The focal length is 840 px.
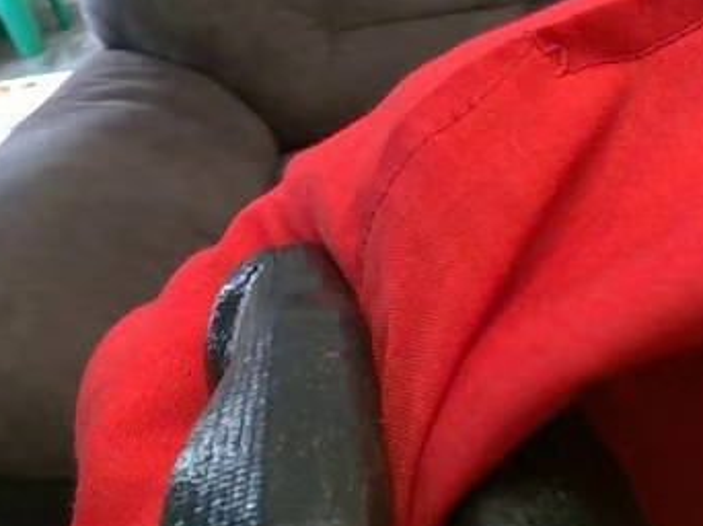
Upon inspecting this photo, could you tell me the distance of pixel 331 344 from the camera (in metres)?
0.064

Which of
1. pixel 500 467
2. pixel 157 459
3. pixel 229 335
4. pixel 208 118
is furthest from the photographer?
pixel 208 118

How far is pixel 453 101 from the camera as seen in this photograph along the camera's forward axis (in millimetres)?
72

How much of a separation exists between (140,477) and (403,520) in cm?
5.2

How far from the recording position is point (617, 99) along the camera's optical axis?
7.3 centimetres

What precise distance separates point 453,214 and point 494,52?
1.8cm

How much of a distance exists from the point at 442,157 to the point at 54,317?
1.739ft

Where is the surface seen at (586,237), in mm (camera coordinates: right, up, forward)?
(18, 2, 65)

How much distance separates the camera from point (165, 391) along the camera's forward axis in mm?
108

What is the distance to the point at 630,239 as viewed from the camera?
0.064 metres

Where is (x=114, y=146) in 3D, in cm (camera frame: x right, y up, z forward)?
(-21.9, 10.7, 75.6)

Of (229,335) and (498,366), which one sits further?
(229,335)

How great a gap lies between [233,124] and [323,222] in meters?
0.824

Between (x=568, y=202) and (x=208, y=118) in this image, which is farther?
(x=208, y=118)

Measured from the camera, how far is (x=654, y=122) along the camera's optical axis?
0.072m

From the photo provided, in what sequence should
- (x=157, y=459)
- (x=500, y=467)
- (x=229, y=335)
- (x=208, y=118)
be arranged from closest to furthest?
1. (x=500, y=467)
2. (x=229, y=335)
3. (x=157, y=459)
4. (x=208, y=118)

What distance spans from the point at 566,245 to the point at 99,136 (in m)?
0.756

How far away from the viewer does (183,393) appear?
4.22 inches

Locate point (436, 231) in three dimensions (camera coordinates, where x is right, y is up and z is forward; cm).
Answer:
(0.7, 0.3, 6.6)

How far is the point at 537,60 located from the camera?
2.94 inches

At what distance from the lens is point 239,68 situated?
0.913 meters

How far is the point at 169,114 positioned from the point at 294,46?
165 mm

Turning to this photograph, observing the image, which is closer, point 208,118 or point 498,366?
point 498,366
